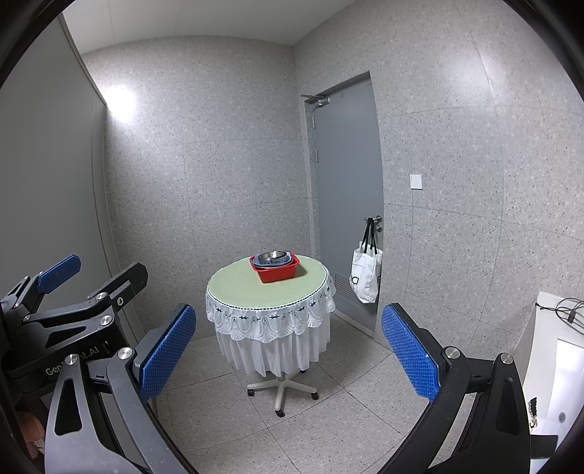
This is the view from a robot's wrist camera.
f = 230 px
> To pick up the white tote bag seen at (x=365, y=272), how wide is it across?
20.7 cm
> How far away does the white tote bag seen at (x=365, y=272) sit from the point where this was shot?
149.1 cm
